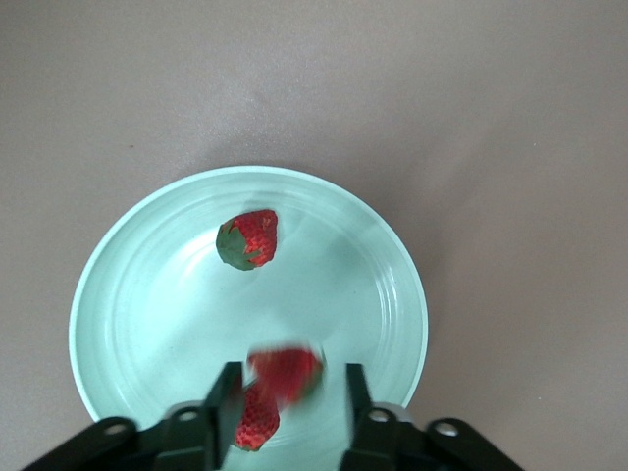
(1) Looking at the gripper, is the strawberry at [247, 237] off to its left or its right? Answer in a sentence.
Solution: From the hand's current position, the strawberry at [247, 237] is to the left.
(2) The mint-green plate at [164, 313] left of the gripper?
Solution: Yes.
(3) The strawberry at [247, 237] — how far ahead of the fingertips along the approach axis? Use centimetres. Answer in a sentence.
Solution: Moving straight along its axis, the tool tip reaches the level of the strawberry at [247, 237] after 3.6cm.
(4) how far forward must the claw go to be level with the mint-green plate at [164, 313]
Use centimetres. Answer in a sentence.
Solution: Measured along the approach axis, the fingertips are short of the mint-green plate at [164, 313] by 5.9cm.
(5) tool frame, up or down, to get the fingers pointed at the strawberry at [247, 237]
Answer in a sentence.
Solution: For pointing at the strawberry at [247, 237], the required vertical shift in the tool frame is up.
